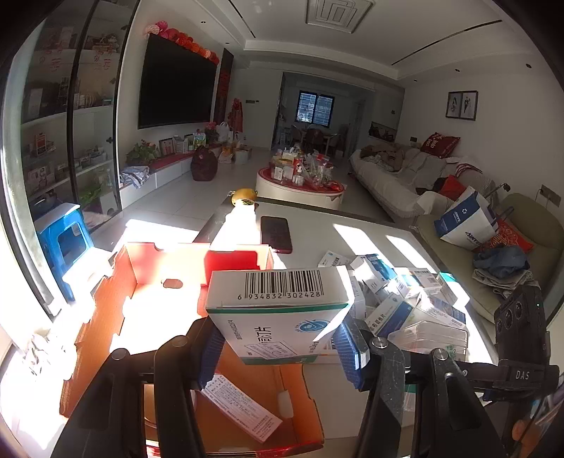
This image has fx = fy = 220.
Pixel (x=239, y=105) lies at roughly 355 centimetres from the camera.
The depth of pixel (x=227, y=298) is 8 centimetres.
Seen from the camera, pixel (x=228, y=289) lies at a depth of 9 centimetres.
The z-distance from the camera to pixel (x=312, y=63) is 345 centimetres.
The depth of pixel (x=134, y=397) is 5 centimetres.
